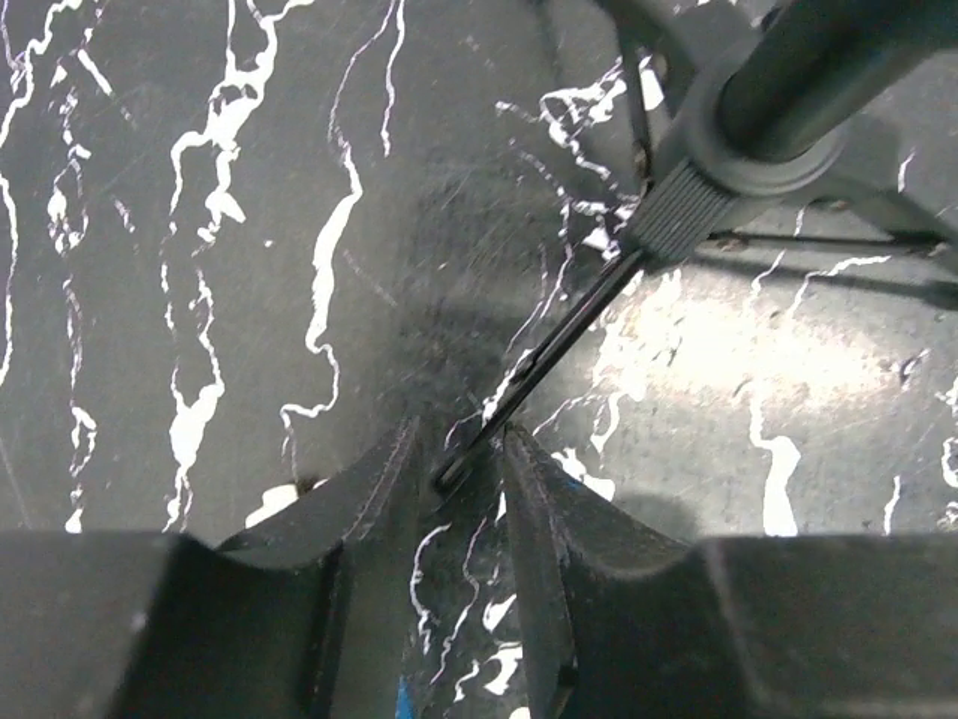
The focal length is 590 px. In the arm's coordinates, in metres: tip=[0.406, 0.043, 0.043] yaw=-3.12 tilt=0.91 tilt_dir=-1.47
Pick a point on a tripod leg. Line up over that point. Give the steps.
Tripod leg: pixel (457, 468)
Spot straight below the gripper: (470, 428)
Error right in the image ~ -0.003 m
Error up in the image ~ -0.012 m
Image right, in the arm's axes = (cos(yaw), sin(yaw)) = (cos(-3.12), sin(-3.12)) = (-1.000, -0.022)
Image up, in the arm's axes = (-sin(yaw), cos(yaw)) = (0.022, -1.000)
Move = error right * image right + error up * image up = -0.003 * (-1.000, -0.022) + (-0.012) * (0.022, -1.000) = (0.003, 0.012) m
Target = tip + move = (0.406, 0.043) + (0.003, 0.012) = (0.409, 0.055) m
Distance to move = sqrt(0.003**2 + 0.012**2) = 0.012 m
Lined up before the move (within 0.02 m)? 0.012 < 0.02, so yes
